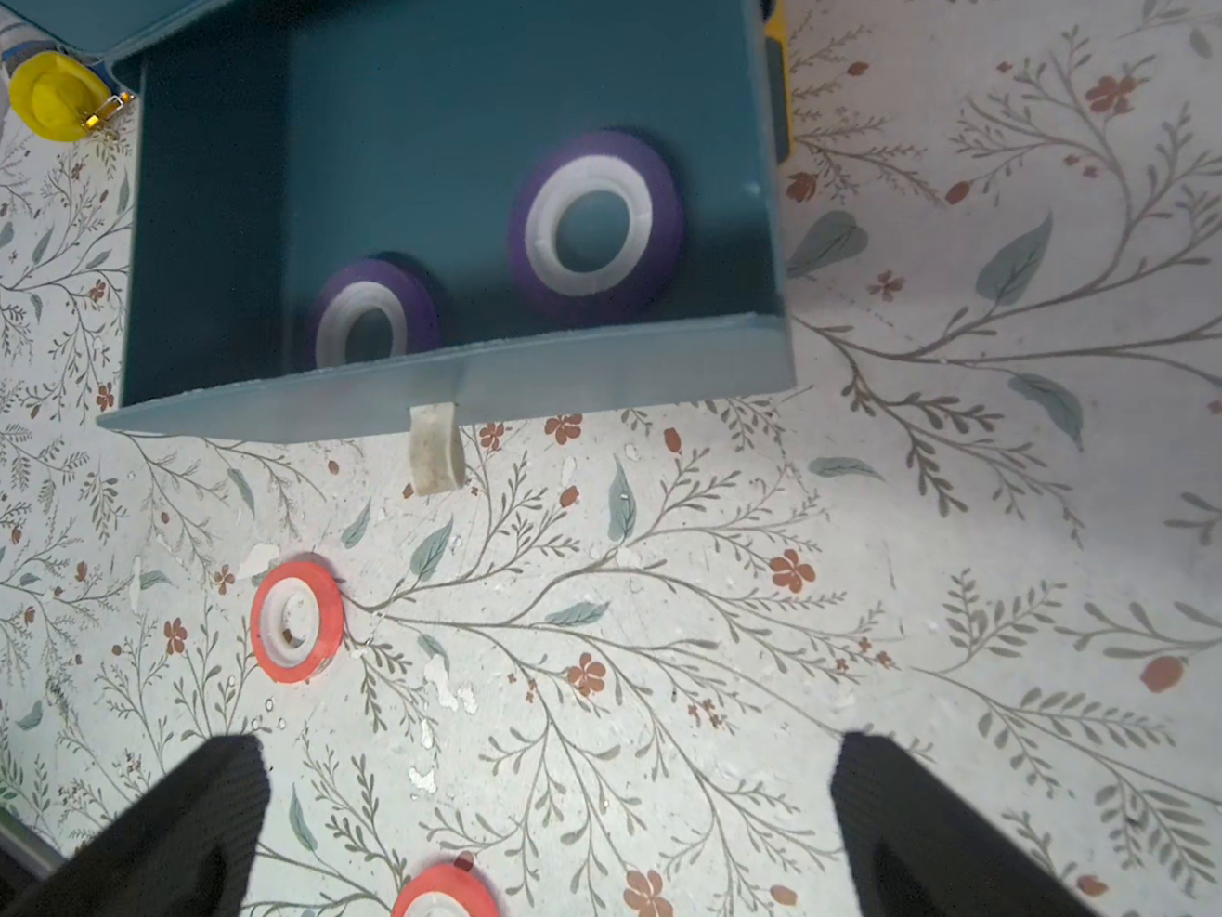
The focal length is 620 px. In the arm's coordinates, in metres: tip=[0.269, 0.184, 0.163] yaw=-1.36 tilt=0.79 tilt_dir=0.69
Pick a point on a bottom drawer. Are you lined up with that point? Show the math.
Bottom drawer: pixel (354, 111)
Spot straight below the gripper: (725, 653)
Error right in the picture: about -0.114 m
Error up in the picture: about 0.186 m
Picture right, in the arm's axes = (cos(yaw), sin(yaw)) = (cos(-1.36), sin(-1.36)) = (0.209, -0.978)
Picture up, in the arm's axes = (-sin(yaw), cos(yaw)) = (0.978, 0.209)
Move = error right * picture right + error up * picture up = -0.114 * (0.209, -0.978) + 0.186 * (0.978, 0.209) = (0.158, 0.150) m
Goal = tip + move = (0.269, 0.184) + (0.158, 0.150) = (0.427, 0.334) m
Length of the move = sqrt(0.158^2 + 0.150^2) = 0.218 m
Lined up (within 0.02 m)? 0.218 >= 0.02, so no
